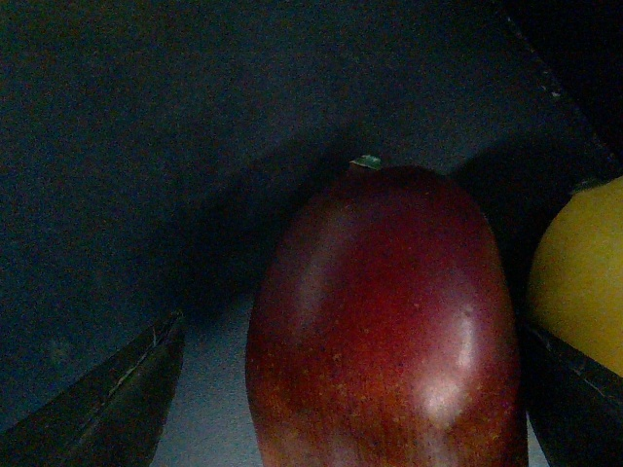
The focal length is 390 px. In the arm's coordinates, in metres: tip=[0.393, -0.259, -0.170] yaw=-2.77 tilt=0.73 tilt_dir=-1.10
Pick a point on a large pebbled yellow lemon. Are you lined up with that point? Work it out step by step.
Large pebbled yellow lemon: at (576, 272)
Where the gripper would land if it went straight down: (341, 325)
Gap right in the image ≈ 0.054 m
Gap up in the image ≈ 0.012 m
Image right, in the arm's axes = (cos(yaw), sin(yaw)) = (cos(-2.77), sin(-2.77)) = (-0.932, -0.363)
Image up, in the arm's axes = (-sin(yaw), cos(yaw)) = (0.363, -0.932)
Move = gap right × image right + gap up × image up = 0.054 × (-0.932, -0.363) + 0.012 × (0.363, -0.932) = (-0.046, -0.031) m
Target = tip + move = (0.393, -0.259) + (-0.046, -0.031) = (0.347, -0.290) m
Distance to move = √((-0.046)² + (-0.031)²) = 0.055 m
Lined up (within 0.02 m)? 0.055 ≥ 0.02, so no
